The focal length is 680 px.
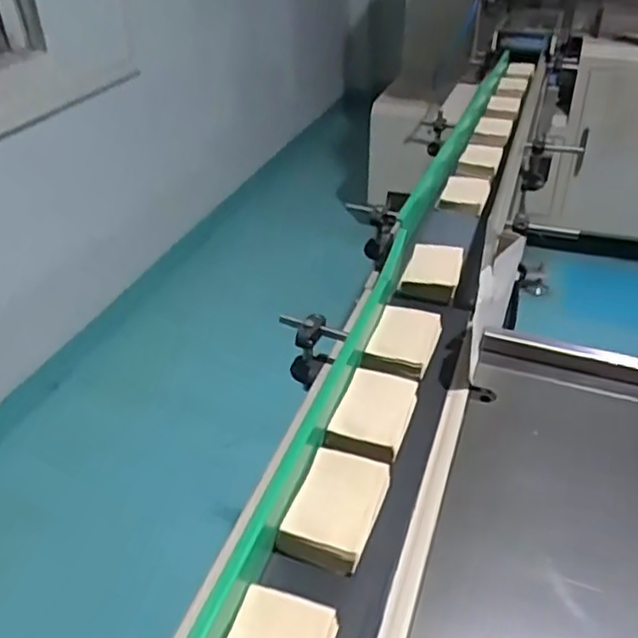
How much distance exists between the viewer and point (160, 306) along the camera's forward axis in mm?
2124

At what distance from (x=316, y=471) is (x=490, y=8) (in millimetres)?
1750

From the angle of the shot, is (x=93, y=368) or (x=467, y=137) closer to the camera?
(x=467, y=137)

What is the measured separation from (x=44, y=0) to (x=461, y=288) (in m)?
1.506

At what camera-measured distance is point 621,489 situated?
26.03 inches

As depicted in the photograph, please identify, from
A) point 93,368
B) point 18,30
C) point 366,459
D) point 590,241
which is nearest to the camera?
point 366,459

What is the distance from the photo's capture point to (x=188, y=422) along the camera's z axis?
82.16 inches

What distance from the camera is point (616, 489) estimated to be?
0.663 meters

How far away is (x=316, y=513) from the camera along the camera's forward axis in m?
0.569

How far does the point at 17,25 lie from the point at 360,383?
1.605 metres

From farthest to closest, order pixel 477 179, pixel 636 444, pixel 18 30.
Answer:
1. pixel 18 30
2. pixel 477 179
3. pixel 636 444

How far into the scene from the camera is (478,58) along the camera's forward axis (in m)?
2.193

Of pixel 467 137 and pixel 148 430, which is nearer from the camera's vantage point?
pixel 467 137

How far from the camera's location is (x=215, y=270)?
87.09 inches

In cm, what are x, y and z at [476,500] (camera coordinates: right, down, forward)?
(15.8, 18.2, 68.1)

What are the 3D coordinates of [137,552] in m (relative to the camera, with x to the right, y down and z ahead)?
(-0.556, 0.718, 2.084)

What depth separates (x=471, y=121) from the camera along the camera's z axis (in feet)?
4.748

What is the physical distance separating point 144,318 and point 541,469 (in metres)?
1.624

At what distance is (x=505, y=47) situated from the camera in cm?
192.6

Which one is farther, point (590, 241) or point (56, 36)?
point (590, 241)

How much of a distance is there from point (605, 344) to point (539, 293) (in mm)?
305

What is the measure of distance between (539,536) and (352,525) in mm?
217

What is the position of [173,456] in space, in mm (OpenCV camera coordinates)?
(-444, 421, 2071)
